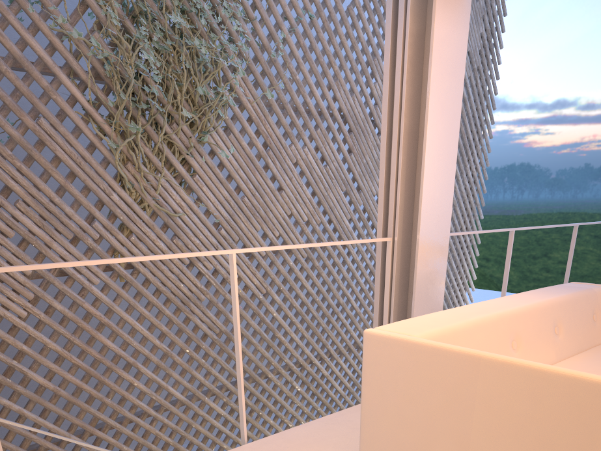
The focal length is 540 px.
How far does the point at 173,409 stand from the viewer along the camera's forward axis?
282 cm

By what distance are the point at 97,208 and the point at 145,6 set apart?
828 millimetres

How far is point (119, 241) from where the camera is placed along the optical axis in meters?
2.69

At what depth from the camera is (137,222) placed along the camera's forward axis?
2733mm

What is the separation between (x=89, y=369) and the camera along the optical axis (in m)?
2.49

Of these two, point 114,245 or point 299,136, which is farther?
point 299,136

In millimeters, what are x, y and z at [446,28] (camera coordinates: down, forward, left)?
(-457, 1625, -367)

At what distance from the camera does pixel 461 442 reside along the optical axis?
2.98 ft

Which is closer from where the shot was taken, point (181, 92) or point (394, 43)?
point (394, 43)

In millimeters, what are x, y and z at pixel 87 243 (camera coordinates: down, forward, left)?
(82, 2543, 943)

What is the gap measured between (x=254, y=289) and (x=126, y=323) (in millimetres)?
1419

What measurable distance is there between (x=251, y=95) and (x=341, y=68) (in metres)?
0.87

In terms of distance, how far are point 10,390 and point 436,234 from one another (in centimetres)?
324

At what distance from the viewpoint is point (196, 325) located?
9.81 feet

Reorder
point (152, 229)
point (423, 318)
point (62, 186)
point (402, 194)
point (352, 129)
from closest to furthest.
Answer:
point (423, 318) → point (402, 194) → point (62, 186) → point (152, 229) → point (352, 129)

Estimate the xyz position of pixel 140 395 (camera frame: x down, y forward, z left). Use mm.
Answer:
(847, 2751, 852)

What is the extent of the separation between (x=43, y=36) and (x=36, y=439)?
102 inches

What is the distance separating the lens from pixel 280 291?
3.54 metres

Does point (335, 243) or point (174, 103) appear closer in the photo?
point (335, 243)

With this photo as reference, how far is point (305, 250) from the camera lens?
11.9ft

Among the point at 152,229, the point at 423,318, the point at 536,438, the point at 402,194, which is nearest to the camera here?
the point at 536,438

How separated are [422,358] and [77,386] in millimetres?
2015

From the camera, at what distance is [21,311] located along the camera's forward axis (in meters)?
2.30
